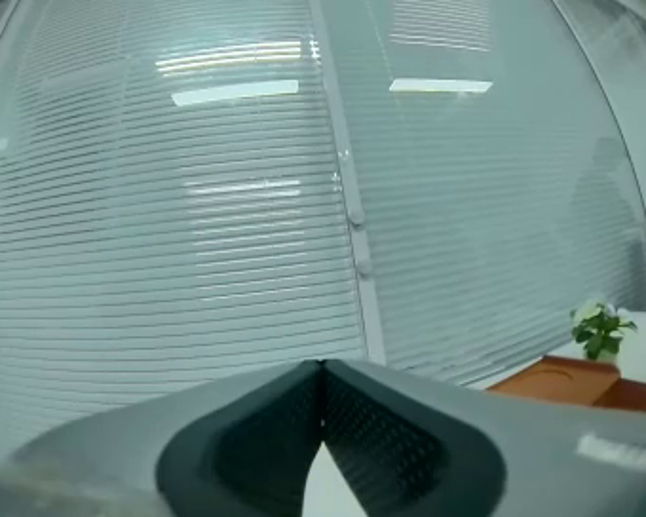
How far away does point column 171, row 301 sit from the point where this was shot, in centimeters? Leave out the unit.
49.5
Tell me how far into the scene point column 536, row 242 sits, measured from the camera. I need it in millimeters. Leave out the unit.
616
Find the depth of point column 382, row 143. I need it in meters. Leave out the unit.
0.570
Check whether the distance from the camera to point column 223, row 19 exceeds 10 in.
Yes
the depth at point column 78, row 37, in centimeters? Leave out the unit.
47.9
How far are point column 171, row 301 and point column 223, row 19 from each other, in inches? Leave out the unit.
26.6
